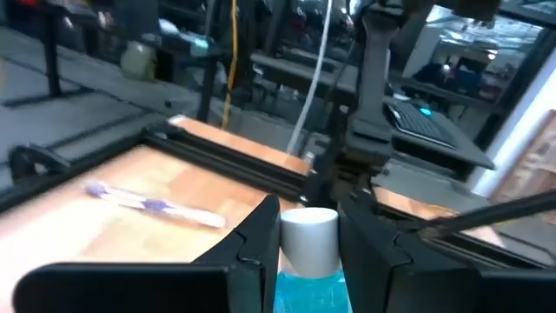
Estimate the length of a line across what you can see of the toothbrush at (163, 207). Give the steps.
Physical span ~ 19.5 cm
Endpoints: (85, 187), (224, 224)
Apparent span = sqrt((224 - 85)**2 + (224 - 187)**2) = 144 px
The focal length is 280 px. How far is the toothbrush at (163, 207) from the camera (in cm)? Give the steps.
Depth = focal length * physical span / apparent span = 280 * 19.5 / 144 = 37.9 cm
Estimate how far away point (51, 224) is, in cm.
31.4
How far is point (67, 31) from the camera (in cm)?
327.9
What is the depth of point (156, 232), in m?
0.347
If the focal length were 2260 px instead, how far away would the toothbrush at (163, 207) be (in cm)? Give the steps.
Depth = focal length * physical span / apparent span = 2260 * 19.5 / 144 = 306.0 cm
